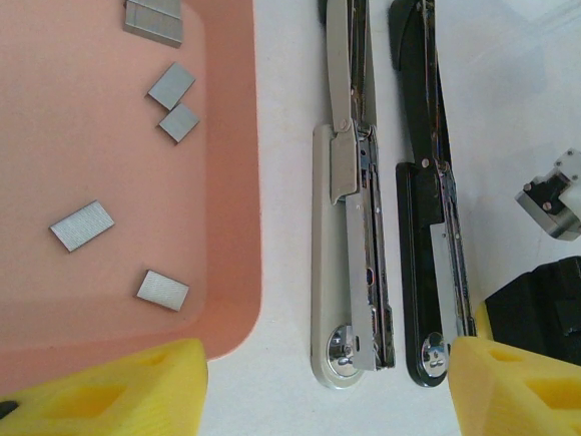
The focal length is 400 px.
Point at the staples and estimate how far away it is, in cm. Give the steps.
Pixel: (81, 226)
Edge pixels: (74, 212), (90, 239)
Size in the image = √((90 − 74)² + (239 − 212)²) = 31 px
Real size ≈ 1.2 cm
Distance from the camera = focal length × real size ÷ size in the image = 400 × 1.2 ÷ 31 = 15.5 cm
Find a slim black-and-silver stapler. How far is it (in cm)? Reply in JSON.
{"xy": [422, 211], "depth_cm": 27.1}
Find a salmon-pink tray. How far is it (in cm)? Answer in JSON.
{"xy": [235, 171], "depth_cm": 17.6}
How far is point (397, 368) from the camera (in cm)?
25.2
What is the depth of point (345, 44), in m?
0.239
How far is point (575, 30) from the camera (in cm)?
56.3
